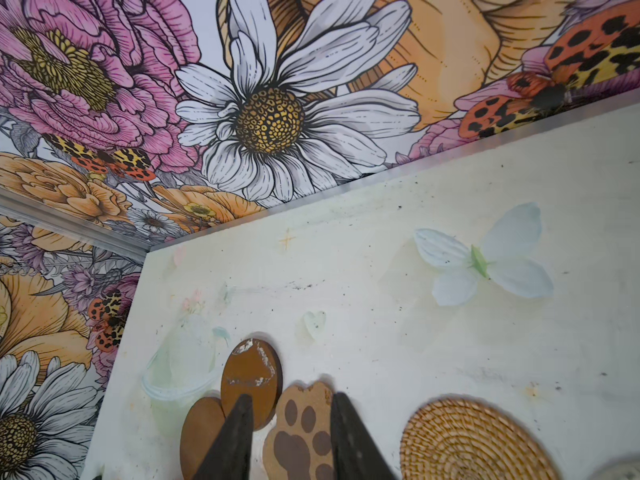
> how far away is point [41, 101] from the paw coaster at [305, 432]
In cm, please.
About 49.9 cm, straight-line.
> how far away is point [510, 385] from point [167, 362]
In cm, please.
About 52.1 cm, straight-line.
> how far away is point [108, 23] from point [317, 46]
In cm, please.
About 19.7 cm, straight-line.
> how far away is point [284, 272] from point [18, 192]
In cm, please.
About 60.4 cm, straight-line.
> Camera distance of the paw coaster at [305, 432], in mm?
About 290 mm from the camera.
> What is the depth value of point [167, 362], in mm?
Point [167, 362] sits about 479 mm away.
